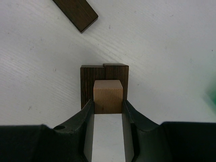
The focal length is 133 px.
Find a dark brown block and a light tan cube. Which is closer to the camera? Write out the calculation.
Dark brown block: at (90, 78), depth ≈ 15.9 cm
Light tan cube: at (108, 96), depth ≈ 13.2 cm
Depths: 13.2 < 15.9
Answer: light tan cube
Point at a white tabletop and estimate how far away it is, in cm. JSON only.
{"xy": [162, 51], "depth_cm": 19.7}
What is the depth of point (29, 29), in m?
0.16
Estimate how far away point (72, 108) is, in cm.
19.4
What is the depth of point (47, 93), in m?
0.18
